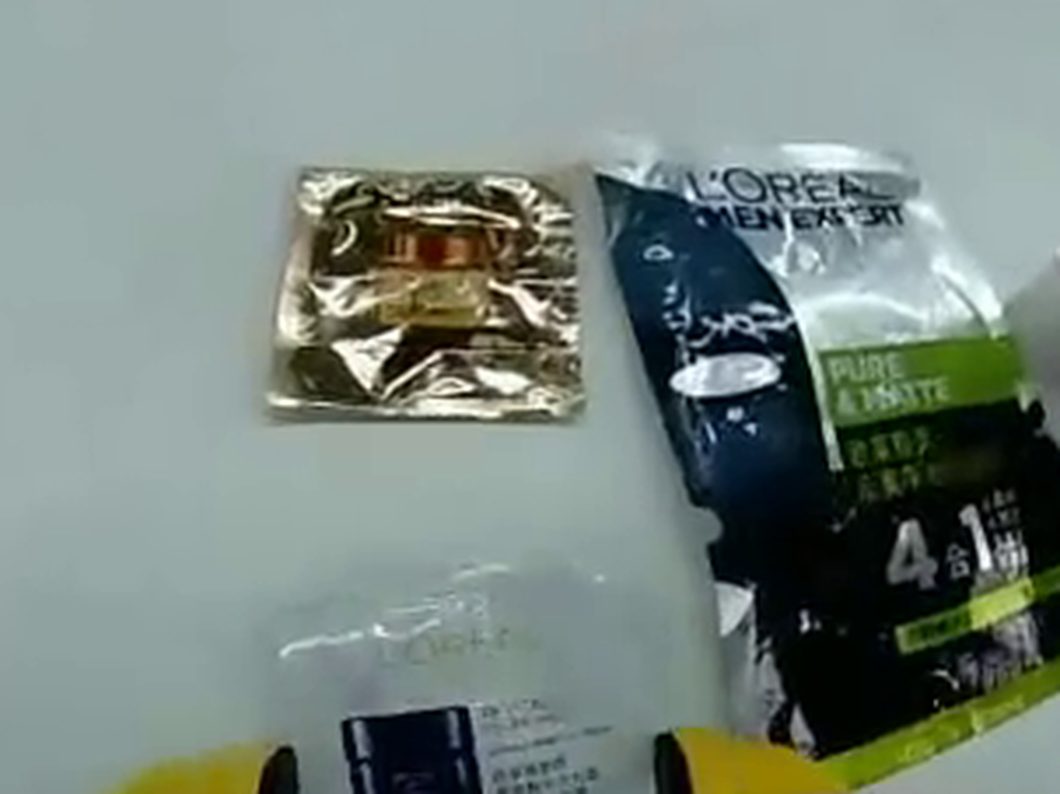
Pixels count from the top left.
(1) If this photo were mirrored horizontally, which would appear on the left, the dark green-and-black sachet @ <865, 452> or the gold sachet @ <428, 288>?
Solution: The dark green-and-black sachet
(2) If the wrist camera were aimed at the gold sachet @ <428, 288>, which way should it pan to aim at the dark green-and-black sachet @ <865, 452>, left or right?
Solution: Right
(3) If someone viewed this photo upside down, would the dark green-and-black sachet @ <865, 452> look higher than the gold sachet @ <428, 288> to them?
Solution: Yes
